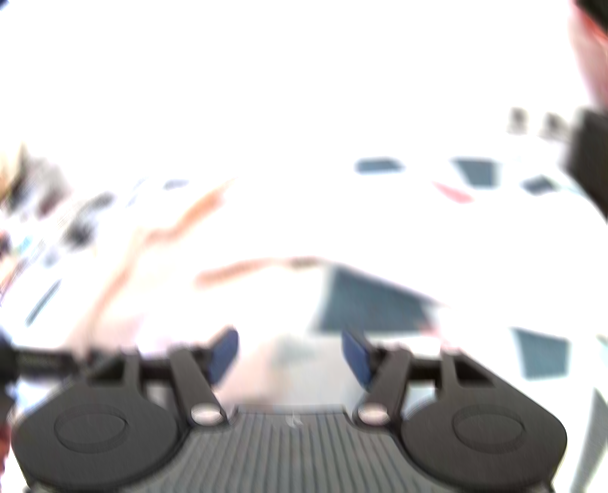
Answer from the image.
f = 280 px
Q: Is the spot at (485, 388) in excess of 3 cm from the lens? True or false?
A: true
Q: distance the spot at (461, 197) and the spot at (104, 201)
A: around 86.8 cm
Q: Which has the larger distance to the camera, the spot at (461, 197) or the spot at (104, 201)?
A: the spot at (104, 201)
